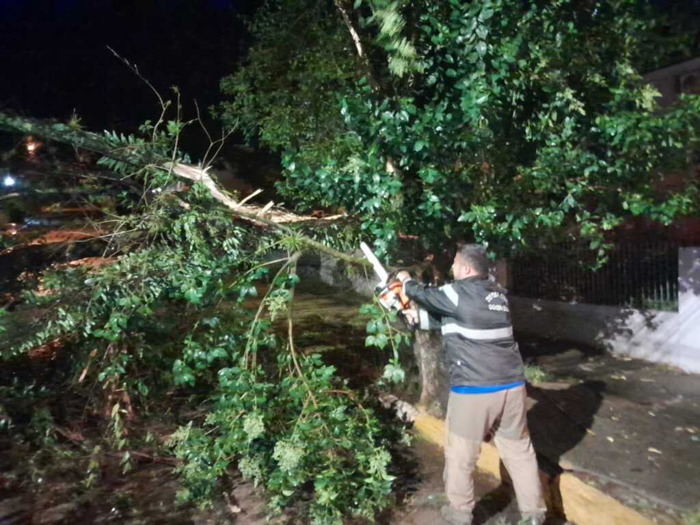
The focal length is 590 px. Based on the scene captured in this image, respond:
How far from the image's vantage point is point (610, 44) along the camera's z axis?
5.47m

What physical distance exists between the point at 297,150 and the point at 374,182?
8.97ft

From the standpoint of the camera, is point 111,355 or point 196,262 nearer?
point 196,262

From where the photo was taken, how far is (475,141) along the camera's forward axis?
4.19 meters

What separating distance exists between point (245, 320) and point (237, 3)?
867 centimetres

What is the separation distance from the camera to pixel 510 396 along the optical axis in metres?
3.70

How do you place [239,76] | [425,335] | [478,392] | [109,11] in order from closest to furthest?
[478,392], [425,335], [239,76], [109,11]

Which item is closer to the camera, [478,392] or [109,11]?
[478,392]

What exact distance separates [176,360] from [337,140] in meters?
2.38

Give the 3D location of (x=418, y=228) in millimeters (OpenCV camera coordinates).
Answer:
(522, -260, 4496)

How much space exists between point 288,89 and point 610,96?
138 inches

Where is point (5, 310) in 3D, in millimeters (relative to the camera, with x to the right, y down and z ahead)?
(-2675, 369, 4555)

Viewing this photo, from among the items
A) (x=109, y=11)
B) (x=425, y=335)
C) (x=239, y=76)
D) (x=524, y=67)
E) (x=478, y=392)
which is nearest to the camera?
(x=478, y=392)

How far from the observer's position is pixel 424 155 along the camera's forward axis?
166 inches

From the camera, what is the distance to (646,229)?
822cm

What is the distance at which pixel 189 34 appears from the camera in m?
11.5

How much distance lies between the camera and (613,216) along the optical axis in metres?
5.05

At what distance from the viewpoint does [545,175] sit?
4.71 metres

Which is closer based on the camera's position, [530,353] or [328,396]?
[328,396]

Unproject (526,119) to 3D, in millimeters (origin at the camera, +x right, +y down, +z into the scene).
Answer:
(1517, -1230, 5031)

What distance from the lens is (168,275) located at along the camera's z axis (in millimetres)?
4230

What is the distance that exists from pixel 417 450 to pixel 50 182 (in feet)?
13.9

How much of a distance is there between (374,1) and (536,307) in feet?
19.5
